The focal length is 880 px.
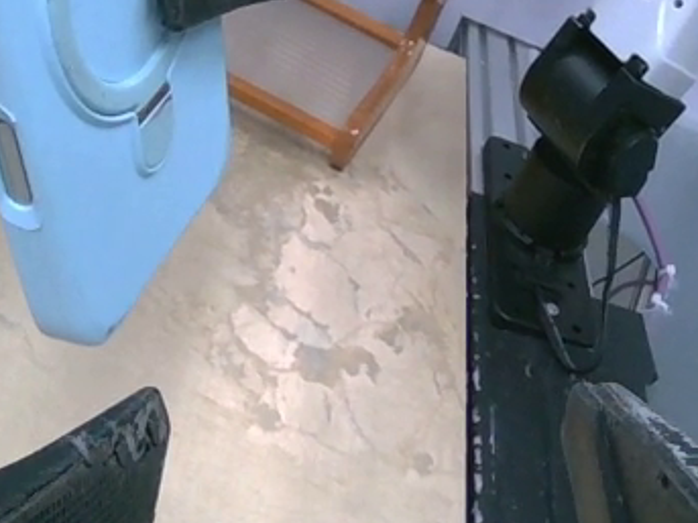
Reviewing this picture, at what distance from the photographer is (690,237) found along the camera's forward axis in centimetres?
67.1

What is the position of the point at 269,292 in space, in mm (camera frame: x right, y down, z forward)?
(-42, 16, 484)

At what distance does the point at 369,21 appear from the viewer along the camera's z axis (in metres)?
0.71

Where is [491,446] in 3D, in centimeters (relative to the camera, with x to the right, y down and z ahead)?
(7.5, 9.6, 45.1)

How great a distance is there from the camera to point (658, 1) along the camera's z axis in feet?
1.54

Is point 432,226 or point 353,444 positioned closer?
point 353,444

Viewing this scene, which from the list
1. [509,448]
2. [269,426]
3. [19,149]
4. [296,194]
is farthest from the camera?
[296,194]

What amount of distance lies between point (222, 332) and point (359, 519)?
0.388ft

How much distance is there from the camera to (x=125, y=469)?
13.0 centimetres

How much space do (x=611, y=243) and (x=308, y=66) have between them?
10.16 inches

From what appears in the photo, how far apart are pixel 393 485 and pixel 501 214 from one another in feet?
0.77

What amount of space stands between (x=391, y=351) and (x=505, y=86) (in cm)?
35.4

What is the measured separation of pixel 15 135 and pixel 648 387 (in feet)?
1.49

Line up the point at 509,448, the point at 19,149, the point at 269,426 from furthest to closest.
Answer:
the point at 509,448 > the point at 269,426 > the point at 19,149

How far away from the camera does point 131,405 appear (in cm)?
13.6

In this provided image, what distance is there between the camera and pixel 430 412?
1.509ft

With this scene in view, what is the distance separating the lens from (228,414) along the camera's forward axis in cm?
41.8

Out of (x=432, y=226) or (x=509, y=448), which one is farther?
(x=432, y=226)

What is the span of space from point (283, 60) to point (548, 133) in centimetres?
22.4

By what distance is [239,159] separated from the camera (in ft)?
1.83

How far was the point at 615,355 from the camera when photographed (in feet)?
1.74

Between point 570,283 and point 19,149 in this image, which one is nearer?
point 19,149

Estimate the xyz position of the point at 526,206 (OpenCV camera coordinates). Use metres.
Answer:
(0.117, -0.036, 0.568)
